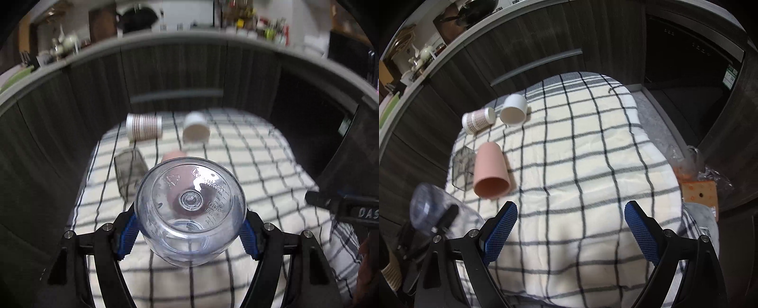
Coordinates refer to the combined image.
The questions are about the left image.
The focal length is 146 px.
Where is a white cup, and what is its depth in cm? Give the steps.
Position in the image: (196, 128)
Opposite edges: (182, 127), (209, 127)
Apparent size = 209 - 182 = 27 px
True size: about 6.3 cm
Depth = focal length * true size / apparent size = 146 * 6.3 / 27 = 34.1 cm
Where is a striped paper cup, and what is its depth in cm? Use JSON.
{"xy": [144, 126], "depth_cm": 36.2}
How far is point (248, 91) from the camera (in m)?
0.842
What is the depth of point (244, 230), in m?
0.084
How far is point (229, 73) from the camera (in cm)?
75.0
